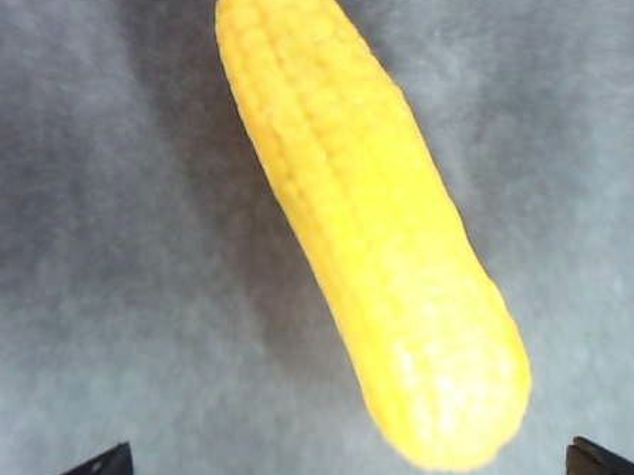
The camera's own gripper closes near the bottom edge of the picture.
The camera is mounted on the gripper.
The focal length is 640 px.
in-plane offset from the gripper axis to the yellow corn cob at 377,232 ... 0.2 inches right, 1.6 inches up
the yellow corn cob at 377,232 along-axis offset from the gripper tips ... 1.5 inches
